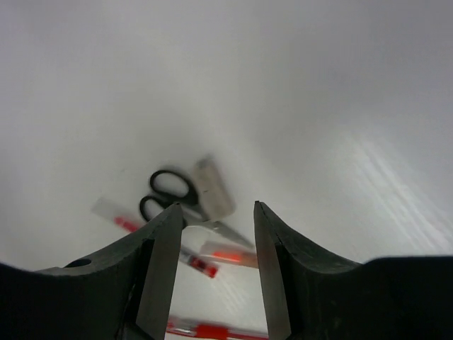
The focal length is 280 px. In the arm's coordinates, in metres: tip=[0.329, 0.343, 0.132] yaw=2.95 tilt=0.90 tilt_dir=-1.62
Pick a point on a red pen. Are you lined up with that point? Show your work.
Red pen: at (185, 327)
Going straight down, the gripper lands at: (241, 195)
Error right in the image ≈ -0.054 m
Error up in the image ≈ -0.122 m
Image right, in the arm's axes = (cos(yaw), sin(yaw)) = (cos(2.95), sin(2.95)) = (-0.982, 0.190)
Image up, in the arm's axes = (-sin(yaw), cos(yaw)) = (-0.190, -0.982)
Move = error right × image right + error up × image up = -0.054 × (-0.982, 0.190) + (-0.122) × (-0.190, -0.982) = (0.076, 0.110) m
Goal = tip + move = (0.329, 0.343) + (0.076, 0.110) = (0.405, 0.453) m
Length of the move = √(0.076² + 0.110²) = 0.134 m
Lined up (within 0.02 m)? 0.134 ≥ 0.02, so no
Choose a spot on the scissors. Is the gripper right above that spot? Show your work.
Scissors: at (163, 196)
Going straight down, the gripper lands at: (241, 195)
Error right in the image ≈ -0.072 m
Error up in the image ≈ -0.001 m
Image right, in the arm's axes = (cos(yaw), sin(yaw)) = (cos(2.95), sin(2.95)) = (-0.982, 0.190)
Image up, in the arm's axes = (-sin(yaw), cos(yaw)) = (-0.190, -0.982)
Move = error right × image right + error up × image up = -0.072 × (-0.982, 0.190) + (-0.001) × (-0.190, -0.982) = (0.071, -0.013) m
Goal = tip + move = (0.329, 0.343) + (0.071, -0.013) = (0.400, 0.330) m
Length of the move = √(0.071² + (-0.013)²) = 0.072 m
Lined up (within 0.02 m)? 0.072 ≥ 0.02, so no
